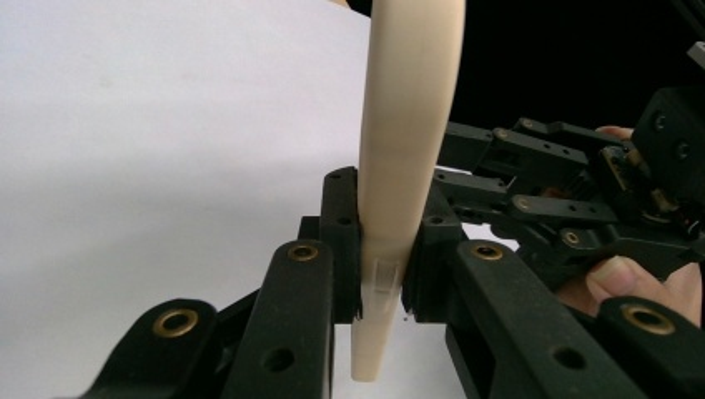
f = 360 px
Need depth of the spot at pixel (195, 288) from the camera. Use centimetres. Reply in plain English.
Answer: Maybe 19.5 centimeters.
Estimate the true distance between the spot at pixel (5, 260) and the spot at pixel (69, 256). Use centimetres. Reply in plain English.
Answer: They're about 2.1 centimeters apart.
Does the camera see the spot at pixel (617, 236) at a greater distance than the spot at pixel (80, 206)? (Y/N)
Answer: N
